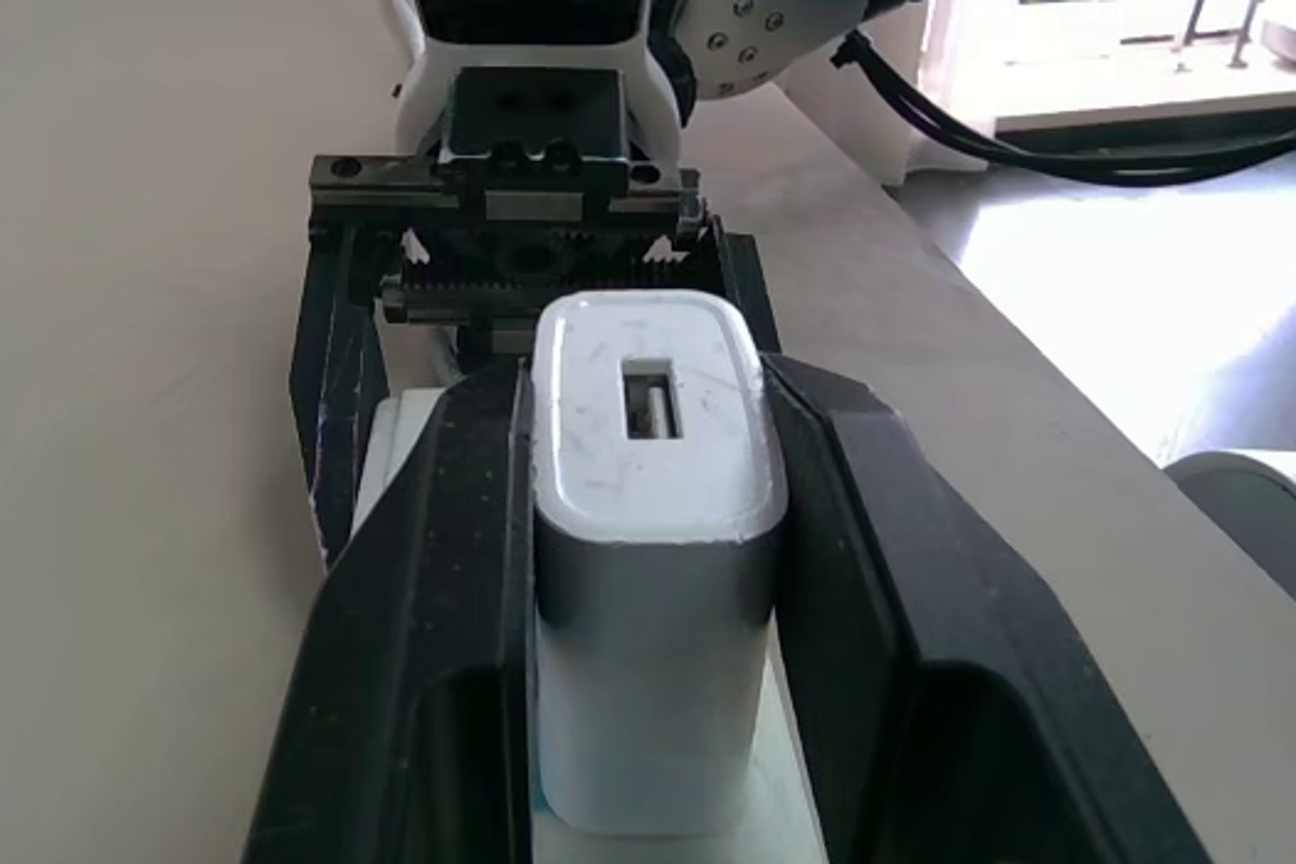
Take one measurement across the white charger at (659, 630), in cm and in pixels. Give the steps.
Physical size: about 5.7 cm
Opposite edges: (659, 292), (659, 835)
Size in the image = 835 - 292 = 543 px
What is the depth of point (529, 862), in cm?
6.8
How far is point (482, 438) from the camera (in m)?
0.082
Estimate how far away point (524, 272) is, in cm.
19.6
